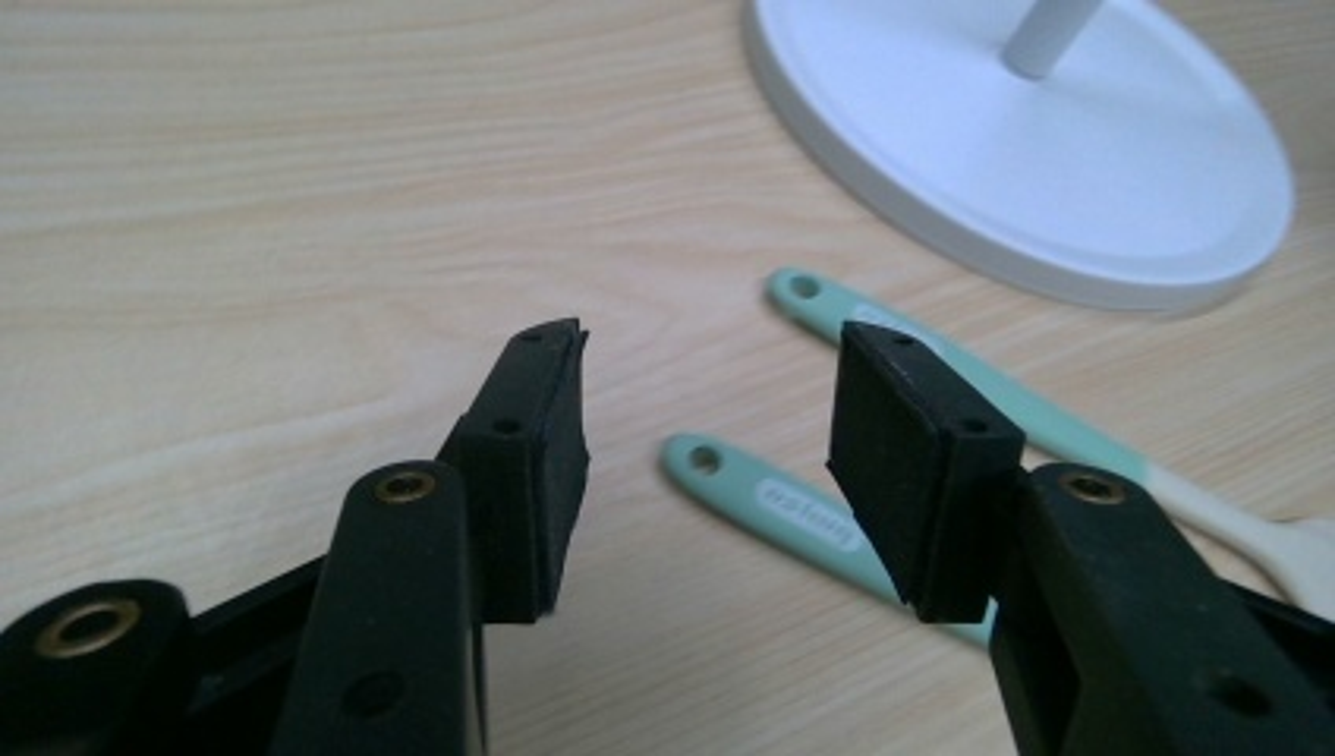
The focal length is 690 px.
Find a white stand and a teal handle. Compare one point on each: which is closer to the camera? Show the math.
White stand: pixel (1078, 165), depth ≈ 22.6 cm
Teal handle: pixel (728, 480), depth ≈ 14.6 cm
Depths: 14.6 < 22.6
Closer to the camera: teal handle
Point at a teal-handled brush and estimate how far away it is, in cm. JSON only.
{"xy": [1286, 546], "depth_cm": 17.5}
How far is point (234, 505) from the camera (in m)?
0.129
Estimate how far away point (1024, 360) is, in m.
0.190
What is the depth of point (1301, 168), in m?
0.278
